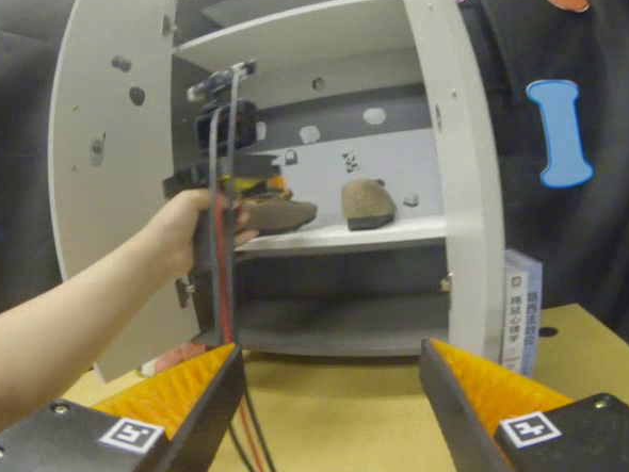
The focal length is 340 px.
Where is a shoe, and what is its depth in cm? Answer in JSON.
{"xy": [367, 202], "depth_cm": 55.1}
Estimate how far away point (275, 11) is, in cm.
73.3
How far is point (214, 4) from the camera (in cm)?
64.4
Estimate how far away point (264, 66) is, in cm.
76.1
